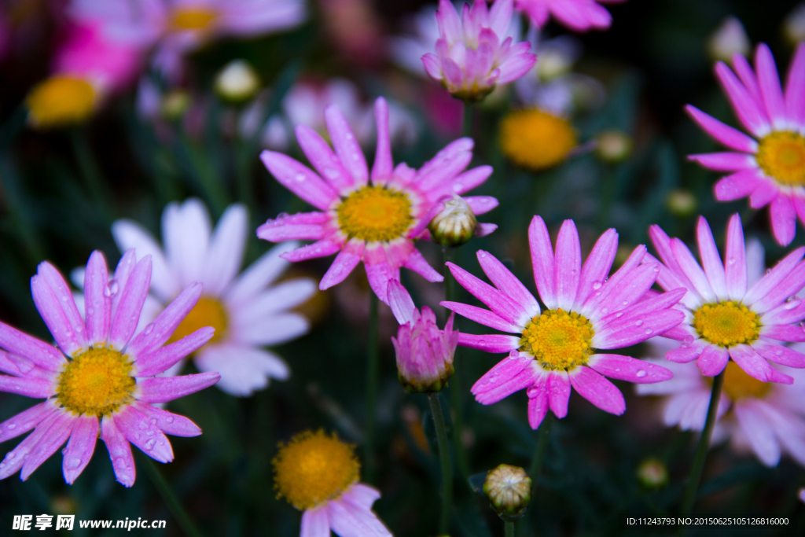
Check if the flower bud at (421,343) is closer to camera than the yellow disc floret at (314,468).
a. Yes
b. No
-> a
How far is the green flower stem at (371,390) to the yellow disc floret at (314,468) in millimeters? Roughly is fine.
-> 20 millimeters
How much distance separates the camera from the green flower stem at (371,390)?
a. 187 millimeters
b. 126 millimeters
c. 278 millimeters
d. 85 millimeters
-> a
